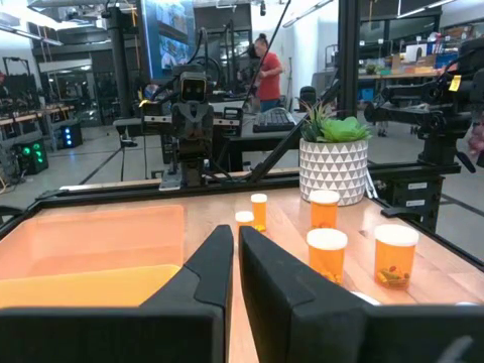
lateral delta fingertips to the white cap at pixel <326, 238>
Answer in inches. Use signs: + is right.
5.0

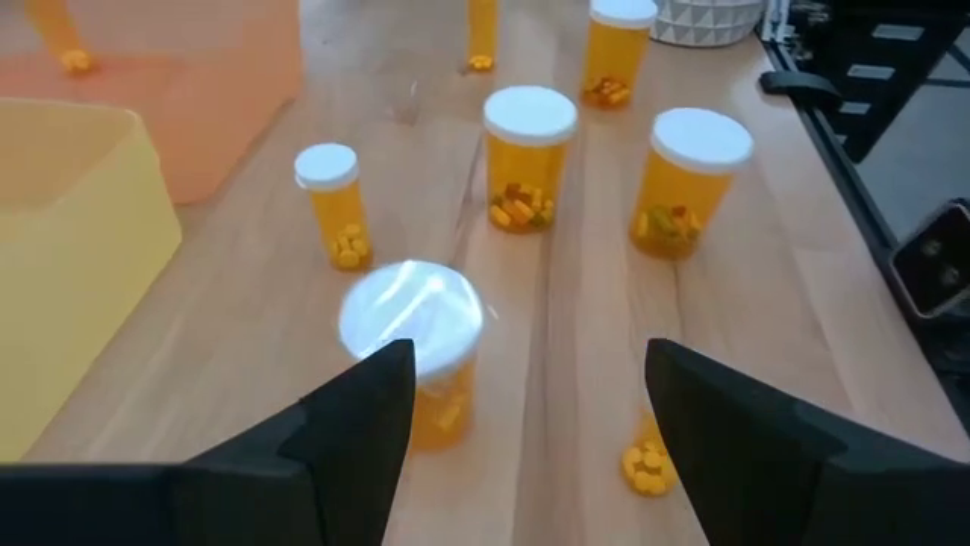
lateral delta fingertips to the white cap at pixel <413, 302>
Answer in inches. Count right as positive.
-1.4

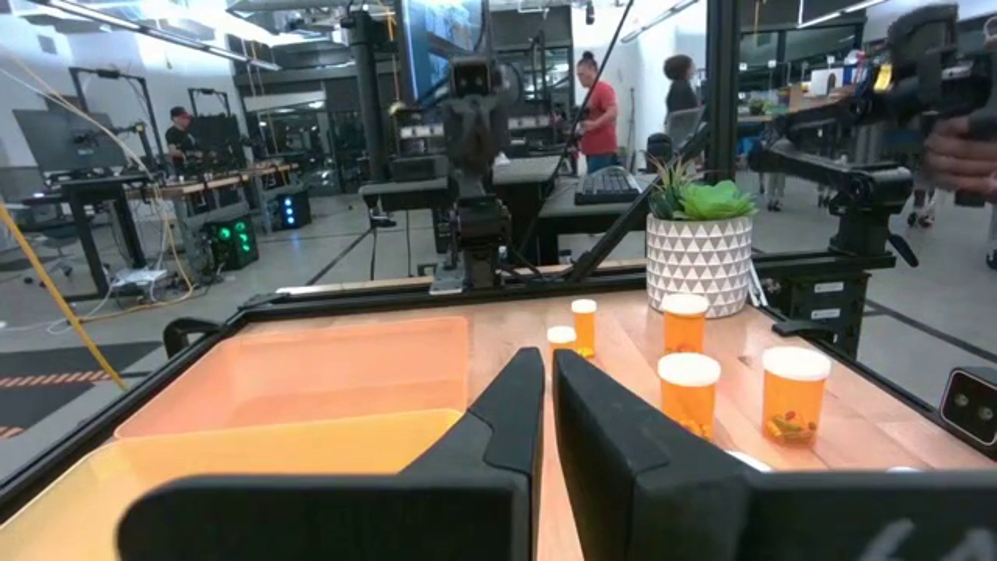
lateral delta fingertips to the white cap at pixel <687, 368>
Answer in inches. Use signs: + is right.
5.0

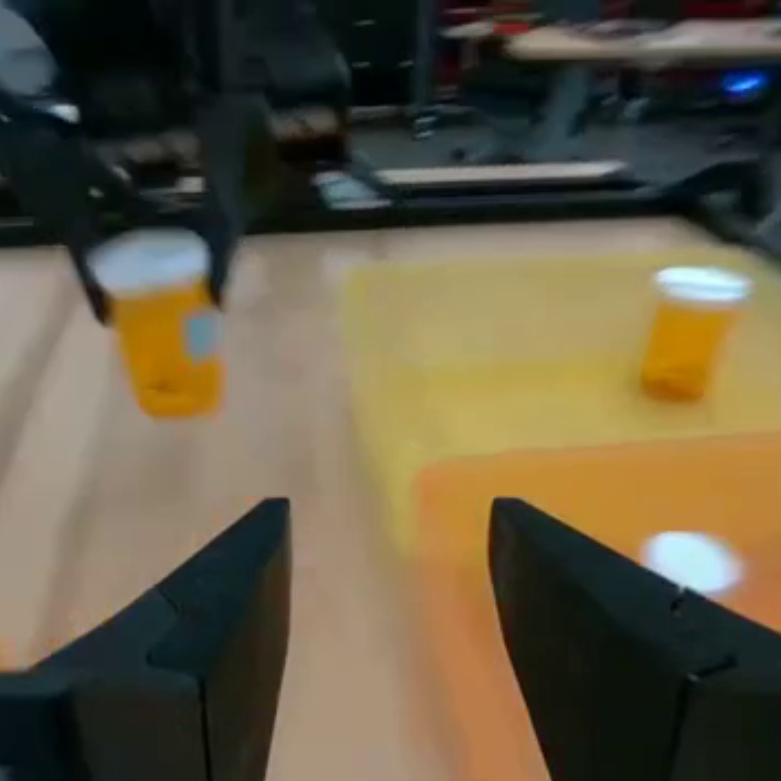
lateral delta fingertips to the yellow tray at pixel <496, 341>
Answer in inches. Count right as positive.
3.9

